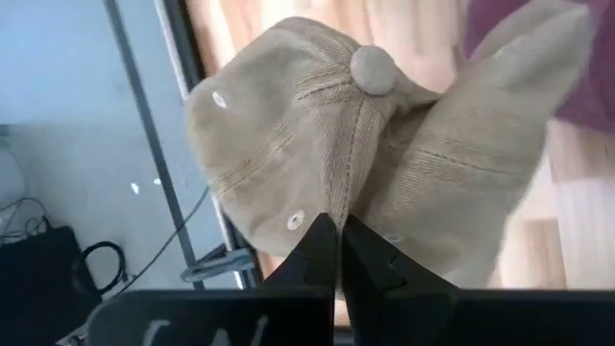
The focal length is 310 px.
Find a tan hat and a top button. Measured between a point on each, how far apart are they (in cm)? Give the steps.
Tan hat: at (323, 135), depth ≈ 11.6 cm
Top button: at (372, 63), depth ≈ 11.4 cm
Difference across the image ≈ 3.2 cm
Depth difference = 11.6 - 11.4 = 0.2 cm
Distance = sqrt(difference across the image^2 + depth difference^2) = sqrt(3.2^2 + 0.2^2) = 3.2 cm
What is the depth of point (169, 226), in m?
1.658
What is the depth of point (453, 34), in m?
0.251
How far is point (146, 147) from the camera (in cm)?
159.3
